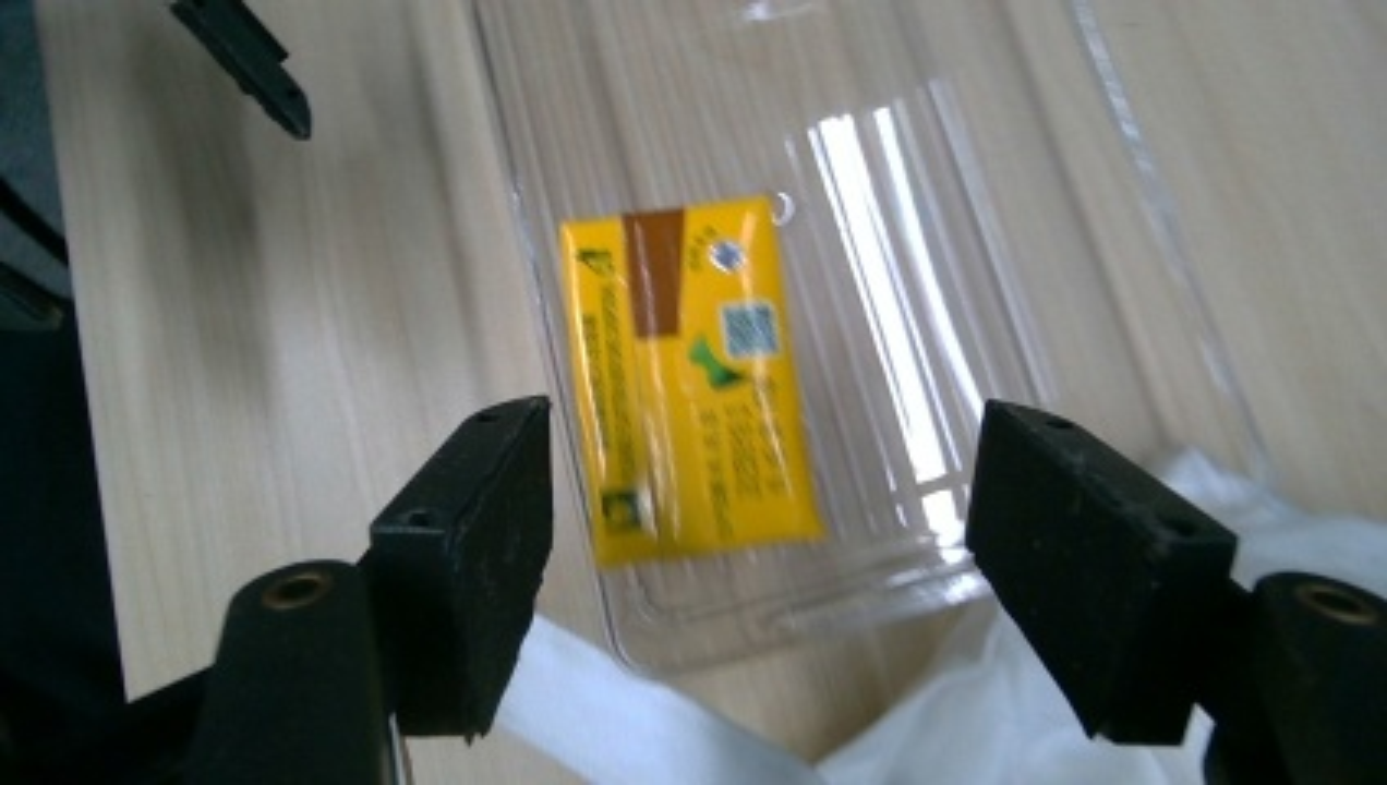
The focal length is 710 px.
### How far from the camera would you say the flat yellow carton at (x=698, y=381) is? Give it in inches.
4.9 inches

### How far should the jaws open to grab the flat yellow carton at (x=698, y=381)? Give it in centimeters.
3.8 centimeters

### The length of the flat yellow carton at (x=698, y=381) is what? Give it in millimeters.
61 millimeters

